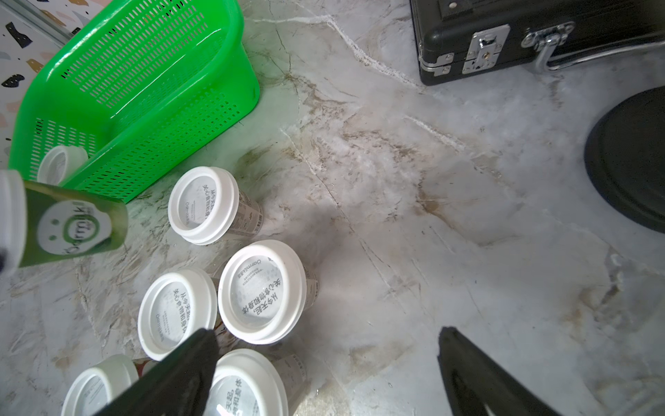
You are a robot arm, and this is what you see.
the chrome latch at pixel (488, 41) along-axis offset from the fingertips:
0.18 m
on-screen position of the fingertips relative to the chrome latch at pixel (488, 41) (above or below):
below
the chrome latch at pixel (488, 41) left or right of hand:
right
